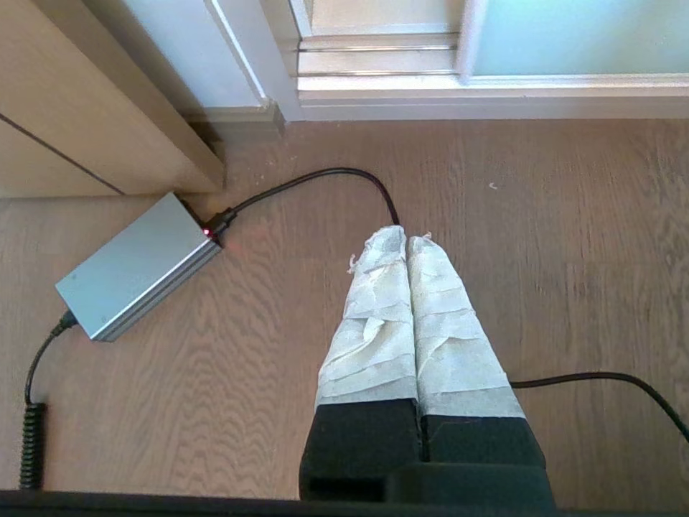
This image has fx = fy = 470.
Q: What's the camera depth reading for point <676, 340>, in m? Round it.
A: 0.63 m
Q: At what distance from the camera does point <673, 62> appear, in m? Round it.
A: 0.61 m
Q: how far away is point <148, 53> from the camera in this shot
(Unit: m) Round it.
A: 0.59 m
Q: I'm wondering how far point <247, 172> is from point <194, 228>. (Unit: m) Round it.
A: 0.14 m
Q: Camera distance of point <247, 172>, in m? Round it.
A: 0.76 m
